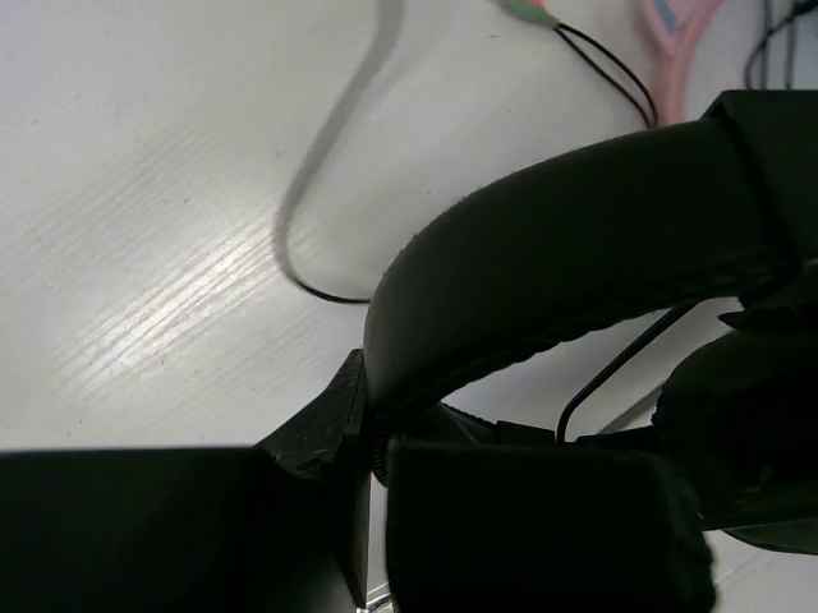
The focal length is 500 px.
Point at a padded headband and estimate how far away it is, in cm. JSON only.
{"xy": [592, 239], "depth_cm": 6.7}
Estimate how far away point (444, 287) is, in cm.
8.0
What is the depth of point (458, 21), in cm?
27.5
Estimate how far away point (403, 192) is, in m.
0.28
